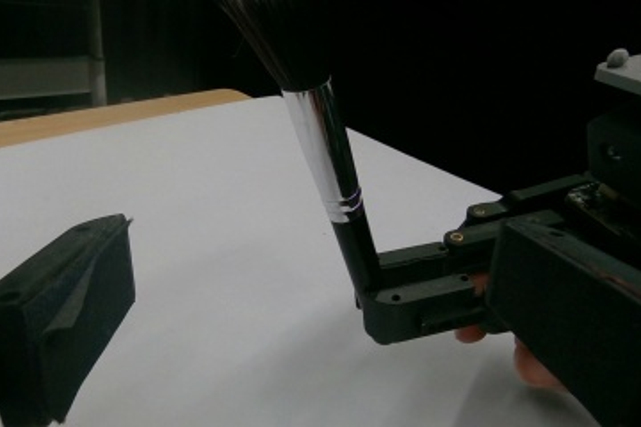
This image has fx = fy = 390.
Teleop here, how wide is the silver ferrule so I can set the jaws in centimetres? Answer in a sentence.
The real width of the silver ferrule is roughly 1.2 cm.
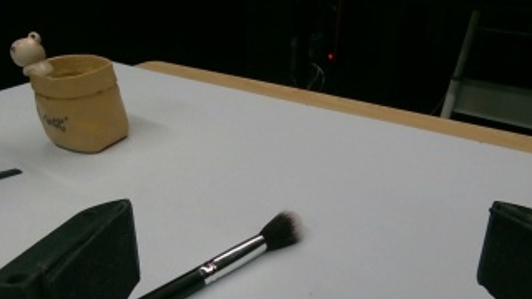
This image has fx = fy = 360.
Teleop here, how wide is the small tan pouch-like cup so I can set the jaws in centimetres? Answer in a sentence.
The real width of the small tan pouch-like cup is roughly 7.9 cm.
